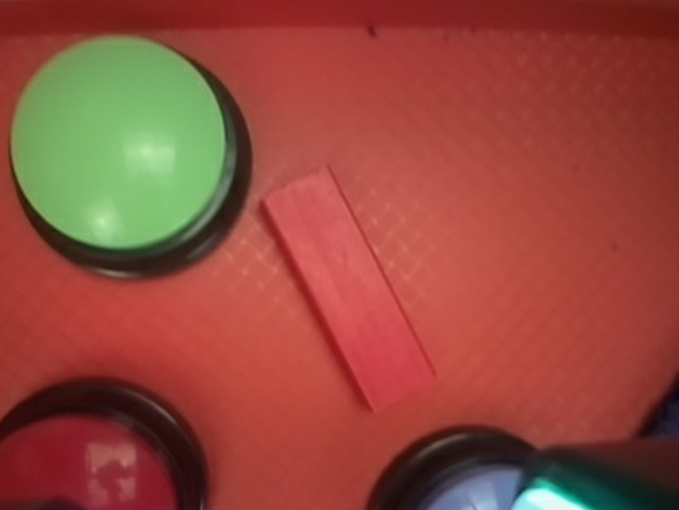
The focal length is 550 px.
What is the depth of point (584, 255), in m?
0.228
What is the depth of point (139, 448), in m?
0.183
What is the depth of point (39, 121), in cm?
17.1
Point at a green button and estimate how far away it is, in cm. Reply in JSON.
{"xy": [122, 144], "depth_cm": 17.2}
